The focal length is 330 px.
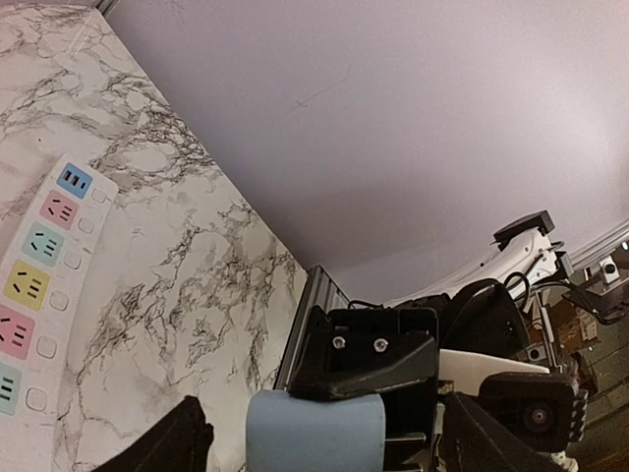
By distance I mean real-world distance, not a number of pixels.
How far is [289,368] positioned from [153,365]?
8.58 inches

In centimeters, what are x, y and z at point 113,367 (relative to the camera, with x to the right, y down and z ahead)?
(-19.0, 11.4, 25.0)

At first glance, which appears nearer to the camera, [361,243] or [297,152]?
[297,152]

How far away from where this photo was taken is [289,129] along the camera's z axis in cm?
56.5

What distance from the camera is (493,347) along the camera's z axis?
0.21 meters

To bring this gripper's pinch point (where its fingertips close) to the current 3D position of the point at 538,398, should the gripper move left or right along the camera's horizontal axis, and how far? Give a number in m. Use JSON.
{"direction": "right", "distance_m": 0.096}

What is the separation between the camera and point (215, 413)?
1.040 ft

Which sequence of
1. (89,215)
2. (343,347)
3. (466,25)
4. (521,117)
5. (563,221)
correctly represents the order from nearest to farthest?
(343,347) → (89,215) → (466,25) → (521,117) → (563,221)

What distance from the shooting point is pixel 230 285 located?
44.7cm

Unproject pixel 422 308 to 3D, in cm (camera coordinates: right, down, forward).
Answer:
(5.5, 3.6, 17.3)

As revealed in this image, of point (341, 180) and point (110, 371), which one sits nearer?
point (110, 371)

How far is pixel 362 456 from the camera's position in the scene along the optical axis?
0.08 m

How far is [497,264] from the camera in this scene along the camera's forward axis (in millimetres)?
344

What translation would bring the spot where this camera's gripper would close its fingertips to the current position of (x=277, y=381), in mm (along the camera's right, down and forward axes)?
(-60, 135, 332)

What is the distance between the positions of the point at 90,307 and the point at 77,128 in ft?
0.76

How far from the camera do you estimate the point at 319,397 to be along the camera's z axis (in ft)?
0.31

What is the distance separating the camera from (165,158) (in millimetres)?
450

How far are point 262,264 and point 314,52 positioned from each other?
1.198 feet

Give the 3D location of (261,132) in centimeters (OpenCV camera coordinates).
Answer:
(-10.6, -19.9, 57.1)

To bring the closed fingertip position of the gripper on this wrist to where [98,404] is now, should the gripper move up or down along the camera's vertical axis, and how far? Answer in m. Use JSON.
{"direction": "down", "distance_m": 0.085}

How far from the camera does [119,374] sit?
0.824 feet

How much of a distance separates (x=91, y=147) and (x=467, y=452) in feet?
1.49

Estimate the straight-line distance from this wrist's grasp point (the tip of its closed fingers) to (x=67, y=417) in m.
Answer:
0.24

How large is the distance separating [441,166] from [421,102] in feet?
0.39

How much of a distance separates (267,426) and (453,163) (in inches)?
22.24

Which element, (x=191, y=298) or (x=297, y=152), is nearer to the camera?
(x=191, y=298)

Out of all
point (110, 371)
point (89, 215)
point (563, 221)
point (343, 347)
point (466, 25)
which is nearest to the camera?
point (343, 347)
